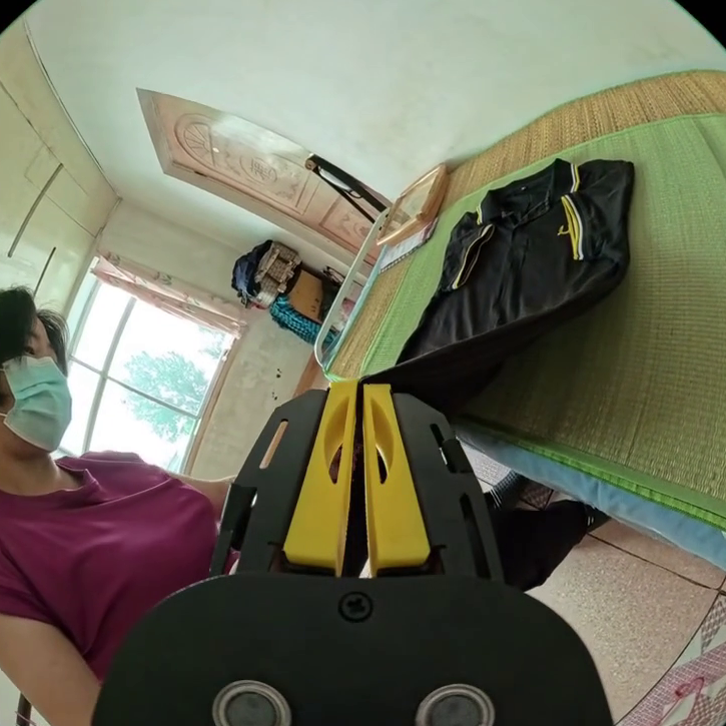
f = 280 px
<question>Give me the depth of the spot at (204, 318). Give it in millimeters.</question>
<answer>Around 3078 mm.</answer>
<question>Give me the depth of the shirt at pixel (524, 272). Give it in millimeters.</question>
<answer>Around 513 mm.</answer>
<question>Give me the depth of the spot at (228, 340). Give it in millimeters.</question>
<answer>Around 3340 mm.</answer>
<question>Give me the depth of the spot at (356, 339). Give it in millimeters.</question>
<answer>Around 1174 mm.</answer>
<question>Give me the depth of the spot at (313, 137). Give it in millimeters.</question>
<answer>Around 1189 mm.</answer>
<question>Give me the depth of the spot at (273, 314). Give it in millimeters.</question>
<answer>Around 3221 mm.</answer>
